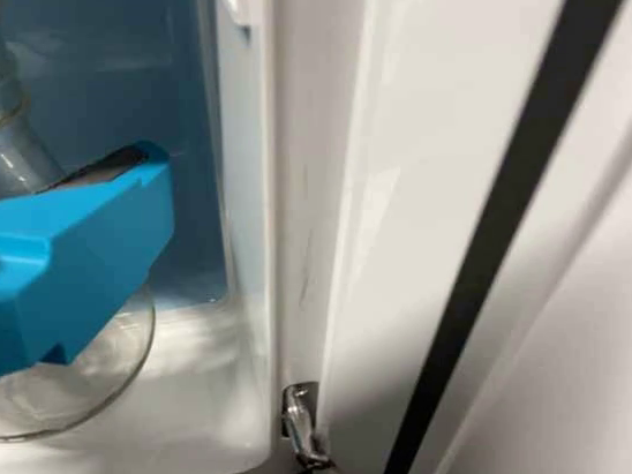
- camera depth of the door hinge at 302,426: 16.5 centimetres
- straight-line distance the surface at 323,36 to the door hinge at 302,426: 12.3 centimetres
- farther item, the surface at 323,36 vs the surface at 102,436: the surface at 102,436
